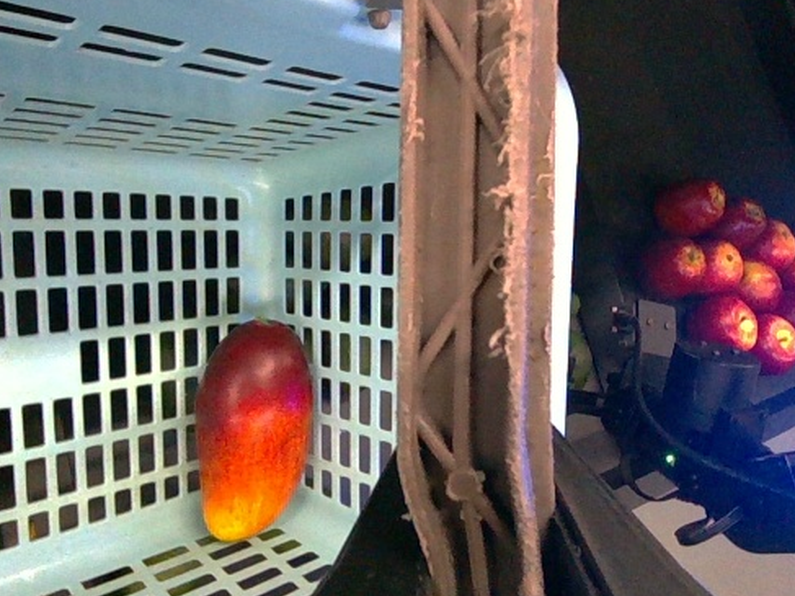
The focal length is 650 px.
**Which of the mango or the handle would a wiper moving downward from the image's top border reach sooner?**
the handle

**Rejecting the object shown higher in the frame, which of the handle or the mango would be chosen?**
the mango

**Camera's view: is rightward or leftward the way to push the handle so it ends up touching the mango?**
leftward

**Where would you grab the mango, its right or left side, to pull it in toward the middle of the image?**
right

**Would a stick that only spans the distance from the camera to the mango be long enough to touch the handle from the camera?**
yes

